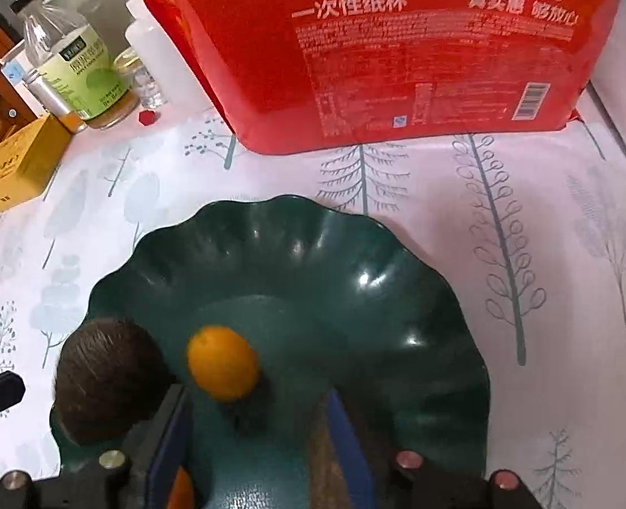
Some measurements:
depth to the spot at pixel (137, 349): 0.15 meters.
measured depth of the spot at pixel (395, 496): 0.07 meters.
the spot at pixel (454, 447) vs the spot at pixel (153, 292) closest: The spot at pixel (454, 447).
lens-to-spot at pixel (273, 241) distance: 0.19 meters.
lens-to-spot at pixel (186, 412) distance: 0.10 meters.
